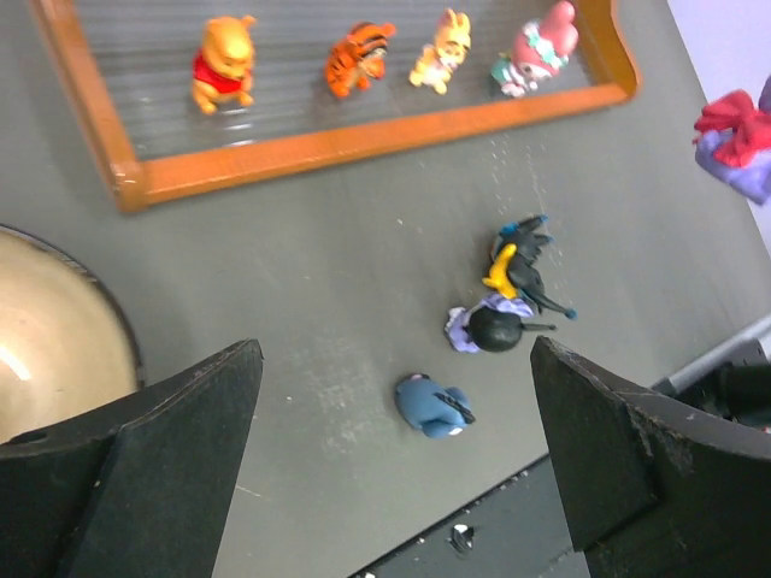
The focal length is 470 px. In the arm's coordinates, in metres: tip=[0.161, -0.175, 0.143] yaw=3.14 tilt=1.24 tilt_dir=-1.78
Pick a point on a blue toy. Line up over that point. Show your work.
Blue toy: pixel (435, 410)
Going straight down, the gripper lands at: (276, 388)
Gap right in the image ≈ 0.085 m
Gap up in the image ≈ -0.010 m
Image right, in the arm's axes = (cos(yaw), sin(yaw)) = (cos(3.14), sin(3.14)) = (-1.000, 0.002)
Image up, in the arm's axes = (-sin(yaw), cos(yaw)) = (-0.002, -1.000)
Move = gap right · image right + gap up · image up = 0.085 · (-1.000, 0.002) + (-0.010) · (-0.002, -1.000) = (-0.085, 0.010) m
New position = tip + move = (0.161, -0.175) + (-0.085, 0.010) = (0.076, -0.165) m
Length of the move = √((-0.085)² + 0.010²) = 0.086 m
Lined up to begin with (within 0.02 m)? 0.086 ≥ 0.02, so no
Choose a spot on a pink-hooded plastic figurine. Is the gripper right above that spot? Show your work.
Pink-hooded plastic figurine: pixel (545, 42)
Going straight down, the gripper lands at: (276, 388)
Gap right in the image ≈ 0.160 m
Gap up in the image ≈ 0.252 m
Image right, in the arm's axes = (cos(yaw), sin(yaw)) = (cos(3.14), sin(3.14)) = (-1.000, 0.002)
Image up, in the arm's axes = (-sin(yaw), cos(yaw)) = (-0.002, -1.000)
Move = gap right · image right + gap up · image up = 0.160 · (-1.000, 0.002) + 0.252 · (-0.002, -1.000) = (-0.161, -0.252) m
New position = tip + move = (0.161, -0.175) + (-0.161, -0.252) = (0.000, -0.427) m
Length of the move = √((-0.161)² + (-0.252)²) = 0.299 m
Lined up (within 0.02 m)? 0.299 ≥ 0.02, so no
